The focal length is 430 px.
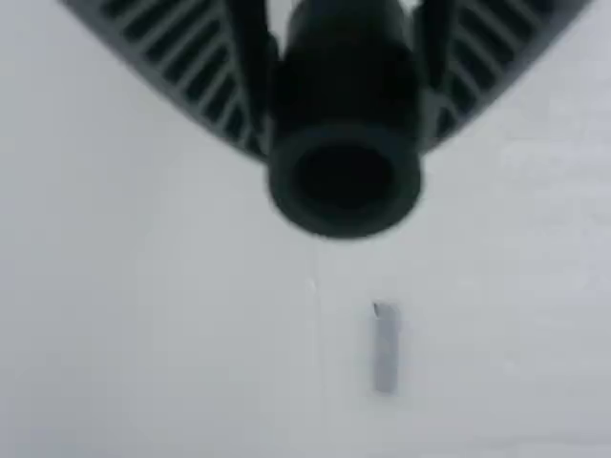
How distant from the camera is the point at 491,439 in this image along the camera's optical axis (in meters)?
0.254

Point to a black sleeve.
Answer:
(343, 176)

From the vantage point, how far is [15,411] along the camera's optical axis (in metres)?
0.273

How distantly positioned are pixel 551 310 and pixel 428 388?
83 millimetres

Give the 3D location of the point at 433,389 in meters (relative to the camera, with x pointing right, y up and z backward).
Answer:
(0.069, -0.094, -0.253)

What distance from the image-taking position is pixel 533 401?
250 millimetres

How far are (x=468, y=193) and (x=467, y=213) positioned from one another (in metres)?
0.011

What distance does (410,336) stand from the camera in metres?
0.250

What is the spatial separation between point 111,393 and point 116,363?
2.0 cm

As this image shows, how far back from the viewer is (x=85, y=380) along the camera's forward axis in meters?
0.268

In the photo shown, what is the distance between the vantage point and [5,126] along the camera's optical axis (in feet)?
0.829

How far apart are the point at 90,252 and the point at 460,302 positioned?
0.220m

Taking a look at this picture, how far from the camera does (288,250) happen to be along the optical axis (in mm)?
250

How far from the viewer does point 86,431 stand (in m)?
0.272

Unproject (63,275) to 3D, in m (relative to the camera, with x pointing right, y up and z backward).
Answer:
(-0.153, -0.028, -0.261)
